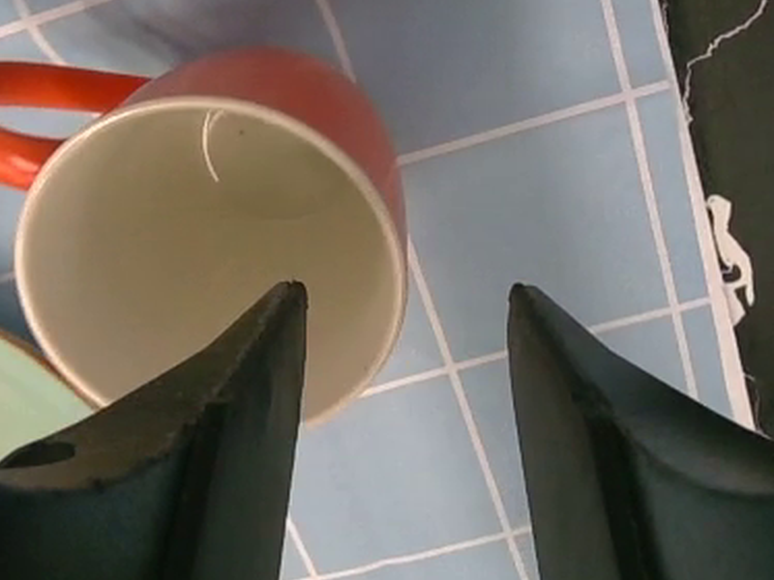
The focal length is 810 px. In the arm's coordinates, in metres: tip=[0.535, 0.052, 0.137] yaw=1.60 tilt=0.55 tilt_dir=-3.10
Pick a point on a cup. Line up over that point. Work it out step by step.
Cup: at (232, 175)
Going straight down, the gripper lands at: (405, 270)
Offset right in the image ≈ -0.057 m
Offset up in the image ≈ -0.008 m, ignoring height (the point only appears above the landing spot because of the viewpoint)
Image right, in the arm's axes = (cos(yaw), sin(yaw)) = (cos(1.60), sin(1.60)) = (-0.029, 1.000)
Image up, in the arm's axes = (-sin(yaw), cos(yaw)) = (-1.000, -0.029)
Move = offset right × image right + offset up × image up = -0.057 × (-0.029, 1.000) + (-0.008) × (-1.000, -0.029) = (0.010, -0.057) m
New position = tip + move = (0.535, 0.052) + (0.010, -0.057) = (0.545, -0.005) m
Distance to move = √(0.010² + (-0.057)²) = 0.058 m
Lined up before the move (within 0.02 m)? 0.058 ≥ 0.02, so no
